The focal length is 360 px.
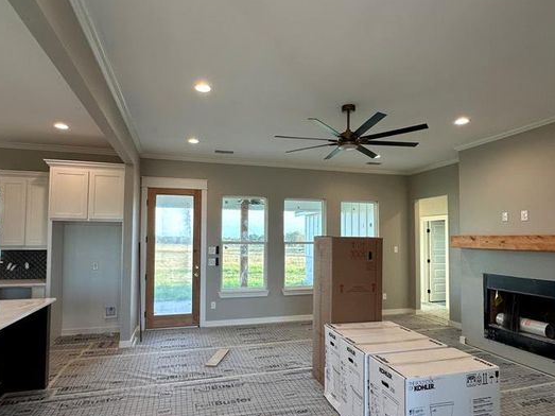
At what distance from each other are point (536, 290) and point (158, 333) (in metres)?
4.80

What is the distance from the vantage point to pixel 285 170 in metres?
6.13

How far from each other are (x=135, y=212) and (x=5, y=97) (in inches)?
78.5

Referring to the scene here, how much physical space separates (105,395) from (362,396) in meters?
2.31

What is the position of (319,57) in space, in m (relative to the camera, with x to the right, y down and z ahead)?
(0.31, -1.10, 2.71)

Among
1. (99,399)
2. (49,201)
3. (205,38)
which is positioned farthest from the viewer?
(49,201)

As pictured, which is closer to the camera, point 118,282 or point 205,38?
point 205,38

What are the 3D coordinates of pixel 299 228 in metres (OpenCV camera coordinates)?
(0.38, 0.37, 6.23)

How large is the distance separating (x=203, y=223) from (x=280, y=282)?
1614mm

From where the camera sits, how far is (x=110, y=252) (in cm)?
527

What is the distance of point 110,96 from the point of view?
3.19 meters

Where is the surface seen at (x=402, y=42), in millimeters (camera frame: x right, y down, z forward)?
(850, -1115, 2504)

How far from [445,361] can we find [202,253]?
4021mm

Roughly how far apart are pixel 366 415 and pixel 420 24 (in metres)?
2.57

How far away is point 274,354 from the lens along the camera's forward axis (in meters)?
4.28

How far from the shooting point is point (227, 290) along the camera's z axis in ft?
18.7

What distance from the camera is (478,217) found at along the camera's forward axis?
182 inches

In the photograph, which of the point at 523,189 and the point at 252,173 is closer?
the point at 523,189

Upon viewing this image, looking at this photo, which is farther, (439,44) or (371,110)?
(371,110)

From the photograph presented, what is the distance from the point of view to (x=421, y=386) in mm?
2000

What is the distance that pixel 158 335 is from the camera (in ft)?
16.6

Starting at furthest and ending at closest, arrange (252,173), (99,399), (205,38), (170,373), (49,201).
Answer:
(252,173)
(49,201)
(170,373)
(99,399)
(205,38)

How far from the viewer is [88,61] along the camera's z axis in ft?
8.05
